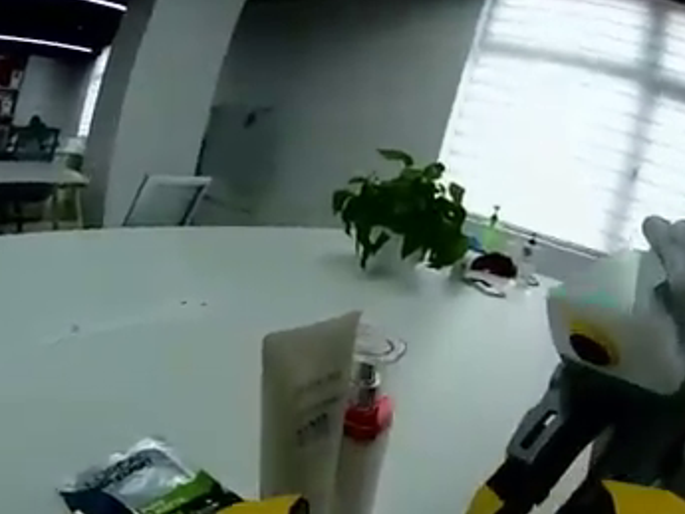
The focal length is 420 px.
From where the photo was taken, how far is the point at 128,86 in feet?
7.571

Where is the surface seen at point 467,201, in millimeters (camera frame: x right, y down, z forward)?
(768, -356, 2528)

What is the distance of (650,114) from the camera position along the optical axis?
1.860 metres

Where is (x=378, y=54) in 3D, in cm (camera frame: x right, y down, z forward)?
(18.4, -146.4, 279.5)

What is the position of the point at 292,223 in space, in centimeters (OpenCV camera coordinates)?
(-38.1, -25.6, 317.4)

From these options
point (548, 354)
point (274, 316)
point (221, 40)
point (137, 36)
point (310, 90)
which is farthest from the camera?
point (310, 90)

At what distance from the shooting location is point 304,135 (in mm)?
3113

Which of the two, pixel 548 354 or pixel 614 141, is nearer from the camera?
pixel 548 354

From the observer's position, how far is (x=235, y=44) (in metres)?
3.603

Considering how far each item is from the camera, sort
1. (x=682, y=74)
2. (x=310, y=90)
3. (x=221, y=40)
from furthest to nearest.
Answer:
(x=310, y=90)
(x=221, y=40)
(x=682, y=74)

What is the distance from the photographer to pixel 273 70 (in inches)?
130.51

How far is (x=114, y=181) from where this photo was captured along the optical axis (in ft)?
8.077

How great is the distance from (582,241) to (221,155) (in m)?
2.992

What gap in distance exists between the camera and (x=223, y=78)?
11.955ft

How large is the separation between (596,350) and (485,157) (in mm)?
2513

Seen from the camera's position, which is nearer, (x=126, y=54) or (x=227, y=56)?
(x=126, y=54)

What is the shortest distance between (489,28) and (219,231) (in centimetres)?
225.8

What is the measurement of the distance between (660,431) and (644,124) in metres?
2.498

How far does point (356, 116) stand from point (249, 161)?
1042 millimetres

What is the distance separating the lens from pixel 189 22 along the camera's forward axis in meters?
2.465

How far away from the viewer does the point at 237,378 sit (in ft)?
1.521

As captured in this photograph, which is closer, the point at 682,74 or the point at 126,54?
the point at 682,74

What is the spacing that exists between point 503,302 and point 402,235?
0.349 m
